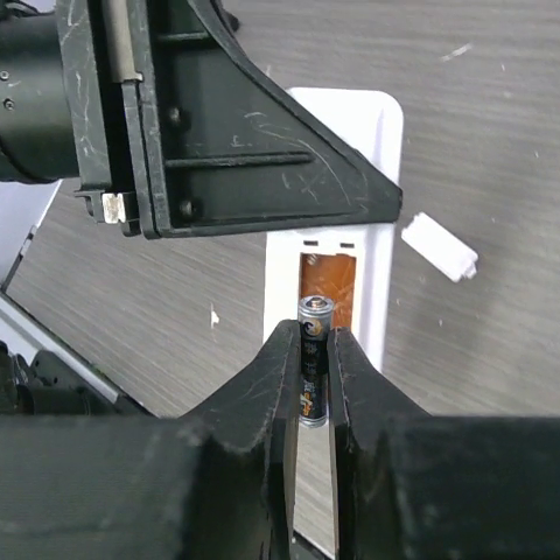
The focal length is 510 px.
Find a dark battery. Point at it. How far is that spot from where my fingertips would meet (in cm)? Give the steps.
Where the fingertips would meet: at (314, 338), depth ≈ 14.9 cm
Dark battery: at (314, 391), depth ≈ 14.7 cm
Forward = object depth − fingertip depth = 14.7 − 14.9 = -0.2 cm
Right of the fingertips ≈ 0.0 cm
Down from the fingertips ≈ 1.5 cm
Total distance = √(forward² + right² + down²) = √((-0.2)² + 0.0² + 1.5²) = 1.5 cm
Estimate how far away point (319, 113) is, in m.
0.179
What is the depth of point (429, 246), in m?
0.358
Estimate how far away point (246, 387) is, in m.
0.095
